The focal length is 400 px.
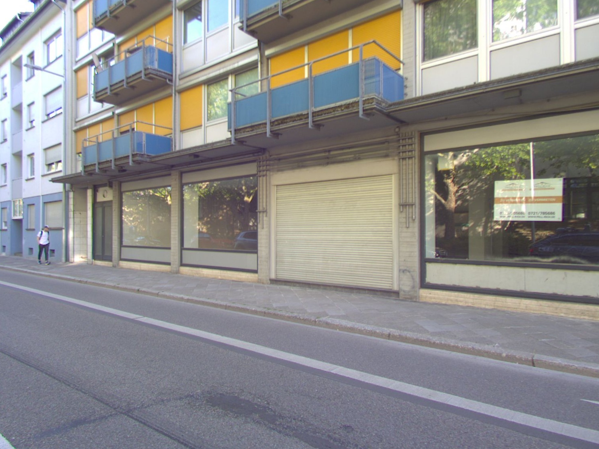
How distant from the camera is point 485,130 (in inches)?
304

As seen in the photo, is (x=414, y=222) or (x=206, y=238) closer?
(x=414, y=222)

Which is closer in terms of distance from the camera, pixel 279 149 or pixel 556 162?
pixel 279 149

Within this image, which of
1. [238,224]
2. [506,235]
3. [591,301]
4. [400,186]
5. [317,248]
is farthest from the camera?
[238,224]

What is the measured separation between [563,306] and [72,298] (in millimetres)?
10099

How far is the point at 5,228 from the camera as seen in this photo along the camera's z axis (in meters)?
24.5

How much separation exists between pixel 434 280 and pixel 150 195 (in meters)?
12.3

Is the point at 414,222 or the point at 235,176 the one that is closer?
the point at 414,222

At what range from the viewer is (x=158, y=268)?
13.8 meters

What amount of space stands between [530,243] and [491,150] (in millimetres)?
12880

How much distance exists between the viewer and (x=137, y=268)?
14.7 meters

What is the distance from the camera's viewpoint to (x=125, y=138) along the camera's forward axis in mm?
12537

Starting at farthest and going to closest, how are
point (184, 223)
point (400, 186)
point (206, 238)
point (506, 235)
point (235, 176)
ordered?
point (206, 238)
point (506, 235)
point (184, 223)
point (235, 176)
point (400, 186)

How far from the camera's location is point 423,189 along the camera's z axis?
27.5 ft

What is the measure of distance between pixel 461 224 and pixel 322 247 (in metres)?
10.2

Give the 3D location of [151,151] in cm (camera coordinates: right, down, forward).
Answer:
(-475, -227, 1256)

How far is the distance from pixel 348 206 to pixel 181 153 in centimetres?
519

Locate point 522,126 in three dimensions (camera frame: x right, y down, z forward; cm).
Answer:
(385, -166, 740)

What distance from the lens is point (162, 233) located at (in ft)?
56.1

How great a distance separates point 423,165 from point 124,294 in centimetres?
781

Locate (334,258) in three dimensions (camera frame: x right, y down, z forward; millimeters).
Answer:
(808, 776, 9598)

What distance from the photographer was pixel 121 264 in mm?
15323

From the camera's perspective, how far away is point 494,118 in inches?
301
